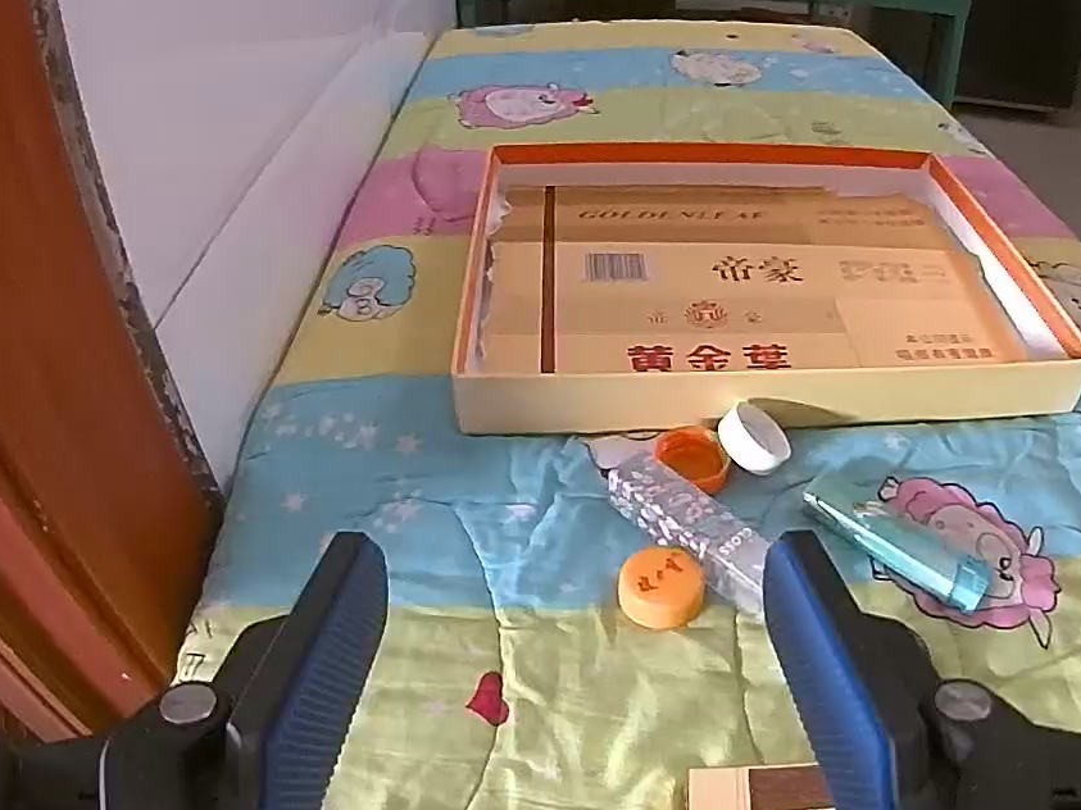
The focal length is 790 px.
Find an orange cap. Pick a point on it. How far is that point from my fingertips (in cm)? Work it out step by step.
Where the fingertips would meet: pixel (576, 547), depth ≈ 13.1 cm
Orange cap: pixel (662, 588), depth ≈ 26.1 cm
Ahead = object depth − fingertip depth = 26.1 − 13.1 = 13.0 cm
Right of the fingertips ≈ 2.9 cm
Down from the fingertips ≈ 5.0 cm
Straight-line distance = √(ahead² + right² + down²) = √(13.0² + 2.9² + 5.0²) = 14.2 cm
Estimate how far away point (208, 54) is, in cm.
30.6
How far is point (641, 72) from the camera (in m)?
0.714
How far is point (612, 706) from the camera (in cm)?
23.7
